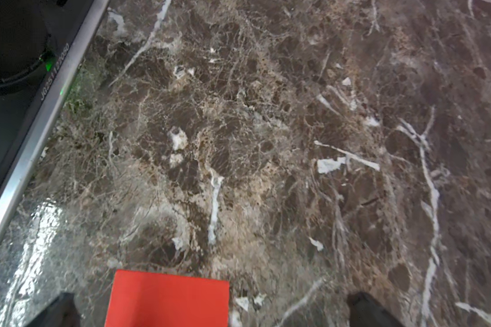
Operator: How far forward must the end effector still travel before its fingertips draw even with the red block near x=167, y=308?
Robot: Around 0.037m.
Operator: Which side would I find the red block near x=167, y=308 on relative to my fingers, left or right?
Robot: Left.
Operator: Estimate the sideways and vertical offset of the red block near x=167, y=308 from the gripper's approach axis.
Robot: Left by 0.024m, down by 0.051m.
